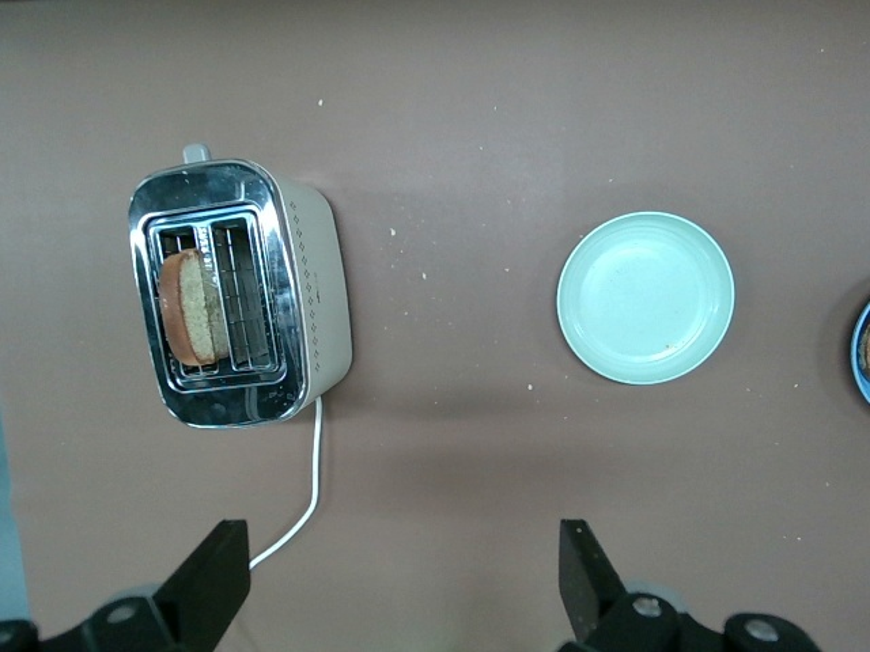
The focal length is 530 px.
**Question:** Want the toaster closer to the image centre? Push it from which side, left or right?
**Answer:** Left.

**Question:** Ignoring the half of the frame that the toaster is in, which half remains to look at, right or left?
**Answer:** Right.

